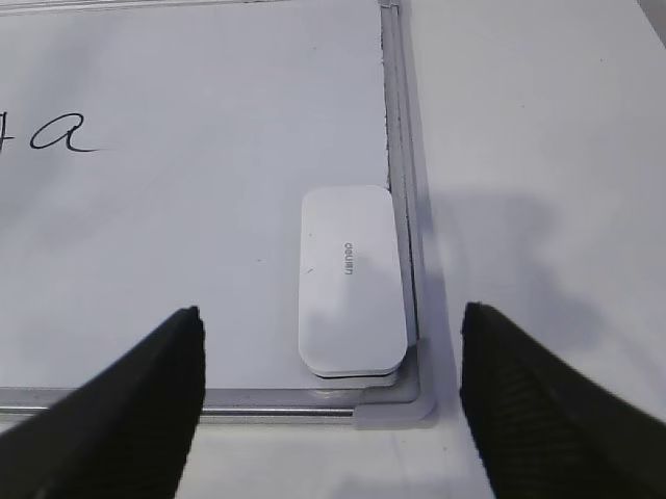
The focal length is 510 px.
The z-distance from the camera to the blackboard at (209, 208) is 15 inches.
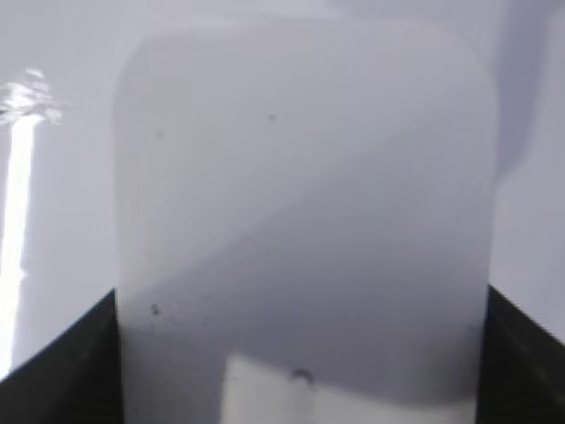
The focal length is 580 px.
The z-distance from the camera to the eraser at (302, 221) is 4 inches.
